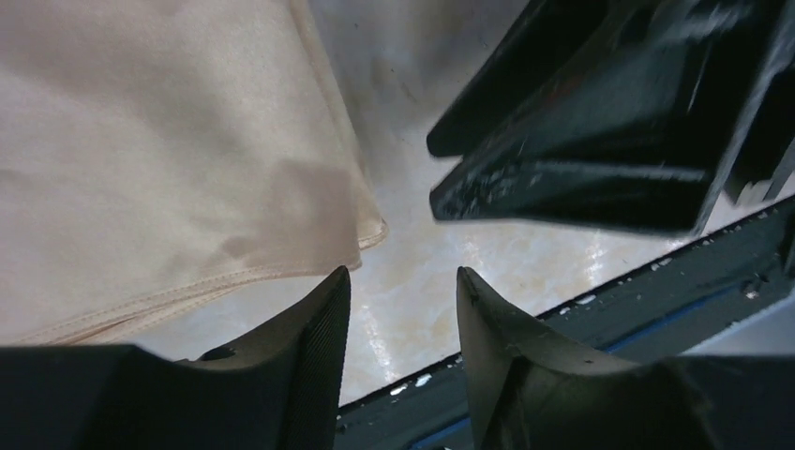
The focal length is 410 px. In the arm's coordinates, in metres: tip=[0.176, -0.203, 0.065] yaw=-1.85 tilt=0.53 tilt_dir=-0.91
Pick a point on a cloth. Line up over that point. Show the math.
Cloth: at (186, 192)
Going straight down, the gripper lands at: (367, 219)
Error right in the picture ≈ -0.075 m
Error up in the picture ≈ 0.023 m
Picture right, in the arm's axes = (cos(yaw), sin(yaw)) = (cos(-1.85), sin(-1.85)) = (-0.276, -0.961)
Picture up, in the arm's axes = (-sin(yaw), cos(yaw)) = (0.961, -0.276)
Move = error right × picture right + error up × picture up = -0.075 × (-0.276, -0.961) + 0.023 × (0.961, -0.276) = (0.043, 0.066) m
Goal = tip + move = (0.176, -0.203) + (0.043, 0.066) = (0.219, -0.137) m
Distance to move = √(0.043² + 0.066²) = 0.079 m
Lined up to begin with (within 0.02 m)? 0.079 ≥ 0.02, so no
